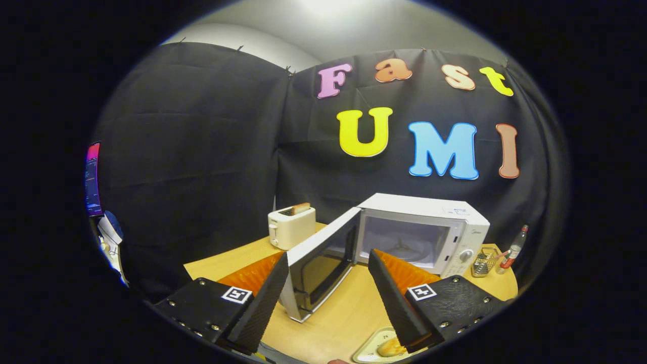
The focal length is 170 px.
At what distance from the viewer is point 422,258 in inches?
17.65

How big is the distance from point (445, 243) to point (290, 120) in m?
1.11

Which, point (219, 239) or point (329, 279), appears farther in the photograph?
point (219, 239)

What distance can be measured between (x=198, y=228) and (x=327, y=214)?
0.75 metres

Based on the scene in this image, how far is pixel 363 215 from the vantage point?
1.510 ft

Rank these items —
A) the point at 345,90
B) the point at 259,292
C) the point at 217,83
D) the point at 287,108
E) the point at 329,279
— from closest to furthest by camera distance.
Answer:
the point at 259,292, the point at 329,279, the point at 217,83, the point at 345,90, the point at 287,108

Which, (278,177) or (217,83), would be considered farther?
(278,177)

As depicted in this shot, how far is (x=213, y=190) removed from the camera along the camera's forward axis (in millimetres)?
726

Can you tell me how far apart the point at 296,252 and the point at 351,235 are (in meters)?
0.24

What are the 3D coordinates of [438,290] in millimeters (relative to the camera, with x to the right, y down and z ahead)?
(62, 66, 59)

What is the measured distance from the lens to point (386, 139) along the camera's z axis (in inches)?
29.44

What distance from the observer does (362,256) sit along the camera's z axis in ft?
1.61

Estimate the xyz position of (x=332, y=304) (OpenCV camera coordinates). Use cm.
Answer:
(1.0, 34.2, 32.7)

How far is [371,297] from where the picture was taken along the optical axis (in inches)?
13.28

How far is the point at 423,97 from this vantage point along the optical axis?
605 mm

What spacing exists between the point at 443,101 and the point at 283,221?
3.122ft

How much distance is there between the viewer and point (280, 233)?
1.911 feet
